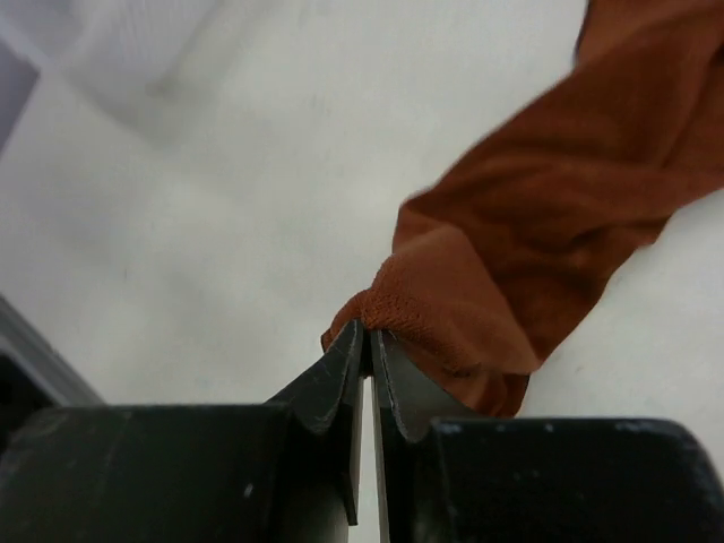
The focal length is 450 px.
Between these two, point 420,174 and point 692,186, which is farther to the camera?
point 420,174

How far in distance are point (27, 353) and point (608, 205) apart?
0.586 m

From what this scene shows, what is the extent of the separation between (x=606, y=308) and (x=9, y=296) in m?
0.625

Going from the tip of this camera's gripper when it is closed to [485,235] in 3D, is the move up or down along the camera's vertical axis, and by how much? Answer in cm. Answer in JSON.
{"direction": "up", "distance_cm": 4.9}

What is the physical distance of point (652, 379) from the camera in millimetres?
295

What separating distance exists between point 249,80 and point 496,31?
0.782 feet

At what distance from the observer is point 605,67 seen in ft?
0.953

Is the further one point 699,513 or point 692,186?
point 692,186

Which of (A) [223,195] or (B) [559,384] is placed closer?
(B) [559,384]

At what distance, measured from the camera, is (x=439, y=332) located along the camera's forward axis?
143mm

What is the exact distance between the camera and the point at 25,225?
525 millimetres

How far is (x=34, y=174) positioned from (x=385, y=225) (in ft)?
1.498

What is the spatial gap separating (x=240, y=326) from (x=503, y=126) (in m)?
0.278

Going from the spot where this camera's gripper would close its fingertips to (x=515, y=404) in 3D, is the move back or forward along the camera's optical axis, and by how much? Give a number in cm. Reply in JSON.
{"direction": "forward", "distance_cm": 15.8}

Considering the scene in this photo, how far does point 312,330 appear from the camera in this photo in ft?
1.251

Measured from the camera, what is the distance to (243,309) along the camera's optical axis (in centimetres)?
40.7

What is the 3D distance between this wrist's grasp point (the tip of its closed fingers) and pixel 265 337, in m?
0.265

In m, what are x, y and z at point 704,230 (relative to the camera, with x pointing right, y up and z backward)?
(0.225, 0.033, -0.297)

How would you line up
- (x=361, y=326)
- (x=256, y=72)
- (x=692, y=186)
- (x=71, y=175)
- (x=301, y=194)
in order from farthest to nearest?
(x=71, y=175) > (x=256, y=72) > (x=301, y=194) > (x=692, y=186) > (x=361, y=326)

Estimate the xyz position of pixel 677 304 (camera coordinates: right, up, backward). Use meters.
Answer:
(0.206, -0.018, -0.296)

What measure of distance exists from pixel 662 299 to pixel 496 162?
14.7cm

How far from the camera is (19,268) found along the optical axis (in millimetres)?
517

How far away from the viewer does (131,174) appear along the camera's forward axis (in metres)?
0.479

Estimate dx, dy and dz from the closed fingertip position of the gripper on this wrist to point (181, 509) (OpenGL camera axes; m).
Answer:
(-0.013, 0.000, 0.115)

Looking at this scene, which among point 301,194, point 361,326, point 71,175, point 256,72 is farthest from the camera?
point 71,175

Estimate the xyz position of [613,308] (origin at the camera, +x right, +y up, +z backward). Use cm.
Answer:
(16.9, -2.1, -30.8)

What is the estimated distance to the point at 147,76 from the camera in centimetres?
48.9
